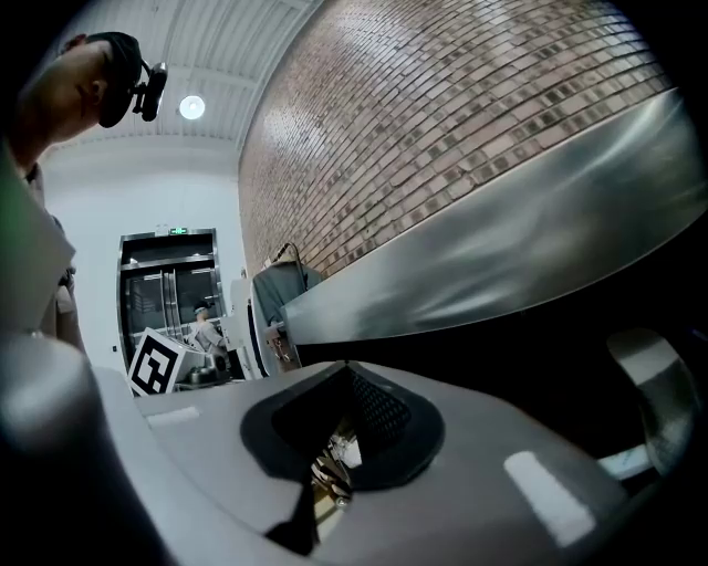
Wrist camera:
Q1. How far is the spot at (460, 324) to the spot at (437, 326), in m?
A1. 0.018 meters

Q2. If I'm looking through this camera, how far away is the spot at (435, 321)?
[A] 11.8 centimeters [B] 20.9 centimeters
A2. [A] 11.8 centimeters

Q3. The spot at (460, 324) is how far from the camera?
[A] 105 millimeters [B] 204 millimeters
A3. [A] 105 millimeters

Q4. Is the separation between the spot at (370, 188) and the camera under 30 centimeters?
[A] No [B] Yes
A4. [A] No

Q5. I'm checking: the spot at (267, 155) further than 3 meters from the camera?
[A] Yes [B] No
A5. [B] No

